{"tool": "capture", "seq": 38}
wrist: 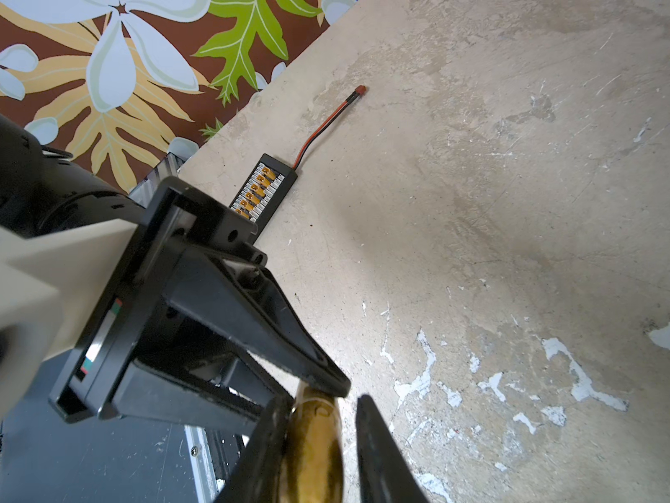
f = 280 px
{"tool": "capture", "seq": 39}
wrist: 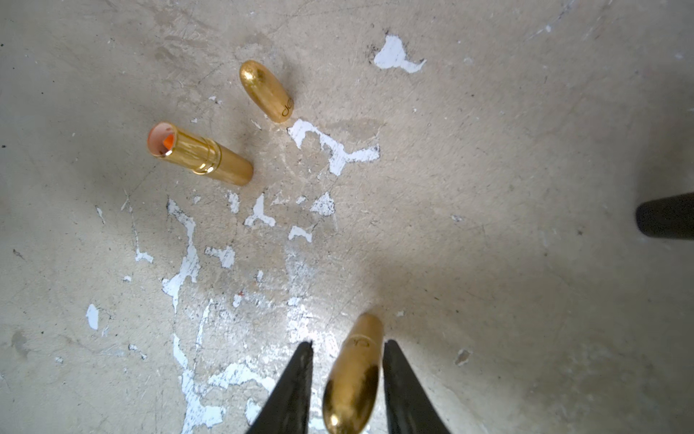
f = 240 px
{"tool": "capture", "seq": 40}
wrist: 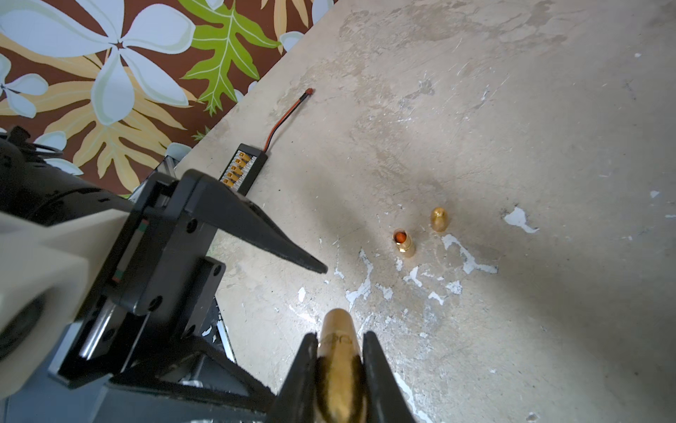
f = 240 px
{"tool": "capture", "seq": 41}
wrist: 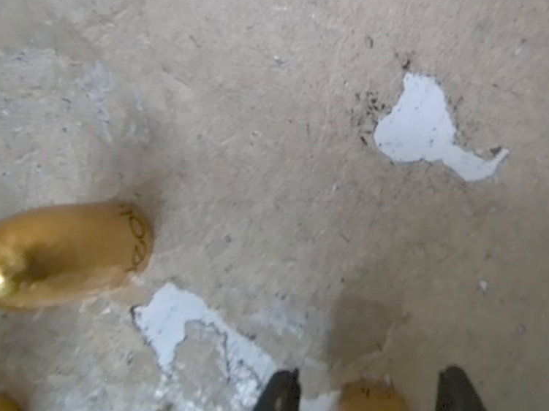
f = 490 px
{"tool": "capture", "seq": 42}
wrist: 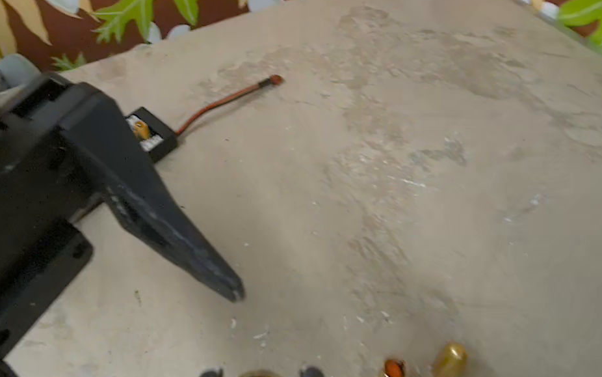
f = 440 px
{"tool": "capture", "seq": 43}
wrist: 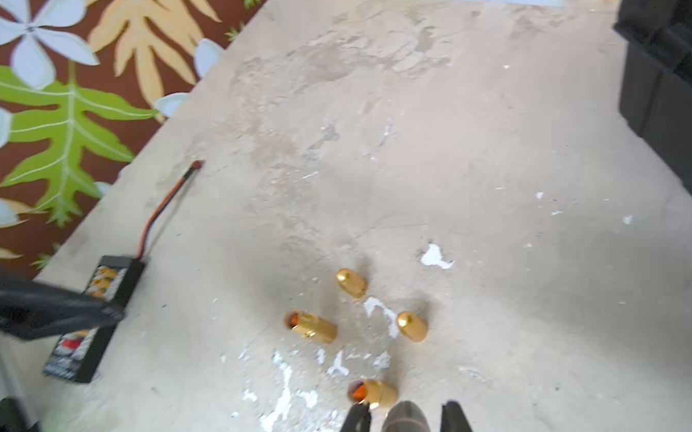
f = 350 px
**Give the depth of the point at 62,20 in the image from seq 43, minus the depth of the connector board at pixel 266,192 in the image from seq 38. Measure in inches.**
7.1 inches

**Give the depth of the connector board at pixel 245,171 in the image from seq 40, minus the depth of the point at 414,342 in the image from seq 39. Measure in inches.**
11.7 inches

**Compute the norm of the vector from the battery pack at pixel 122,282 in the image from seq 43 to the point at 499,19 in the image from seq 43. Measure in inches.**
22.5 inches

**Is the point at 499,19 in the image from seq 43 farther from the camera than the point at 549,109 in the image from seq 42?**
No

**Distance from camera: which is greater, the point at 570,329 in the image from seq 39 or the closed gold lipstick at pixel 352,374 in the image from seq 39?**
The point at 570,329 in the image from seq 39

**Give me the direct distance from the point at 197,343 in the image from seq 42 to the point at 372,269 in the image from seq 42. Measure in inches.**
6.1 inches

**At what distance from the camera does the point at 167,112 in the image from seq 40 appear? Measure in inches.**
21.0 inches

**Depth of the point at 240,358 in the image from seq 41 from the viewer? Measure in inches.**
4.9 inches

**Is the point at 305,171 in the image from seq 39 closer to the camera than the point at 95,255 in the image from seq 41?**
No

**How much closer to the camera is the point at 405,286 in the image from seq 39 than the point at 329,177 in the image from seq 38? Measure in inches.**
9.9 inches

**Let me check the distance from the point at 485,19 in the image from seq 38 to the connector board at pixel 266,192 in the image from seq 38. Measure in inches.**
14.0 inches

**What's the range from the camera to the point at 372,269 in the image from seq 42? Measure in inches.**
15.4 inches

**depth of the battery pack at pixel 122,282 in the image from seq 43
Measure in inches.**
19.2 inches

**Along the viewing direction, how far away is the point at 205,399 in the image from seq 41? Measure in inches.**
5.0 inches

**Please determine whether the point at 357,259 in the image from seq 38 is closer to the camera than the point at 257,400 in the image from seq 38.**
No

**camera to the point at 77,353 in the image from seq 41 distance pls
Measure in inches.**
5.3 inches

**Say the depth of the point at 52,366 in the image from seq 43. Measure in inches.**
18.5 inches

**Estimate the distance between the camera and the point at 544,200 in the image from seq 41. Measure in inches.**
4.3 inches

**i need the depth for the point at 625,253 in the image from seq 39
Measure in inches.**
4.8 inches

